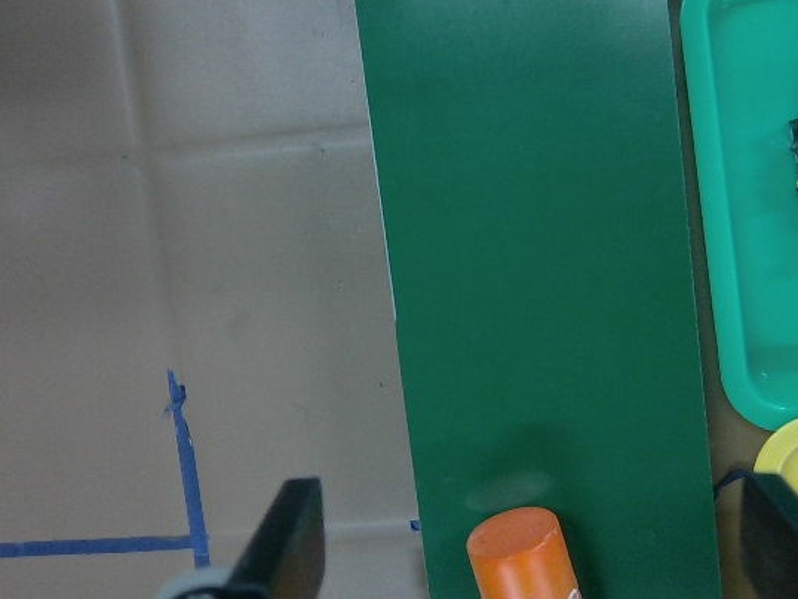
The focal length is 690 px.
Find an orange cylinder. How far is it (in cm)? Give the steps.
Pixel: (519, 555)
Edge pixels: (476, 574), (565, 548)
Size in pixels = √((565 - 476)² + (574 - 548)²) = 93 px
Actual size ≈ 4.4 cm
Distance = focal length · actual size / size in pixels = 690 · 4.4 / 93 = 32.6 cm
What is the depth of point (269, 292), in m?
0.419
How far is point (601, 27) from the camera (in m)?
0.323
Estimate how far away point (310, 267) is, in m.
0.415
